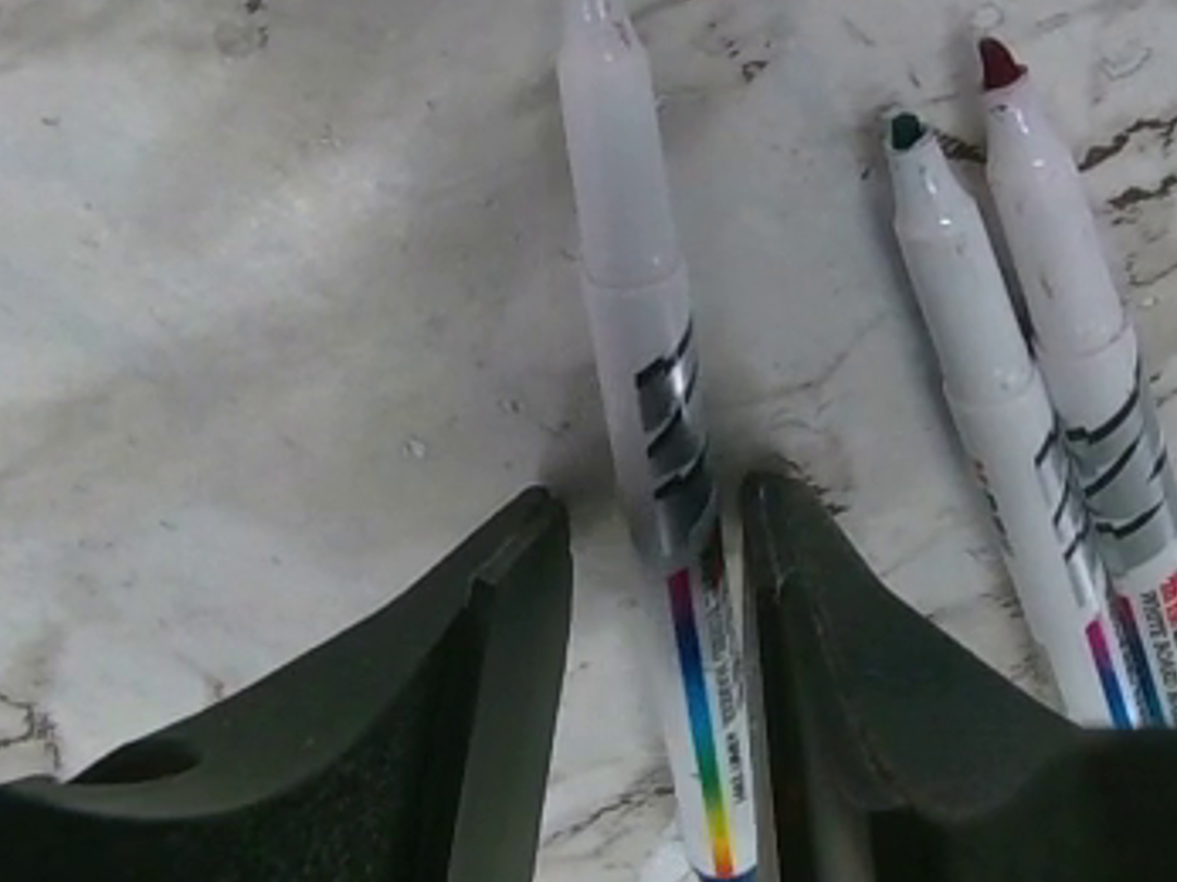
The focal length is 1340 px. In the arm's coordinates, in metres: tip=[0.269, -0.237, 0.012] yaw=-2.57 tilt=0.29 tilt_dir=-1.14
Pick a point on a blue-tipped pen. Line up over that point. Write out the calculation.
Blue-tipped pen: pixel (646, 357)
Where the gripper would land: (650, 505)
Offset right in the image ≈ 0.000 m
Offset up in the image ≈ 0.024 m
Image right, in the arm's axes = (cos(yaw), sin(yaw)) = (cos(-2.57), sin(-2.57)) = (-0.841, -0.541)
Image up, in the arm's axes = (-sin(yaw), cos(yaw)) = (0.541, -0.841)
Move = offset right × image right + offset up × image up = 0.000 × (-0.841, -0.541) + 0.024 × (0.541, -0.841) = (0.013, -0.020) m
Goal = tip + move = (0.269, -0.237) + (0.013, -0.020) = (0.282, -0.257) m
Distance to move = √(0.013² + (-0.020)²) = 0.024 m
Lined up before the move (within 0.02 m)? 0.024 ≥ 0.02, so no
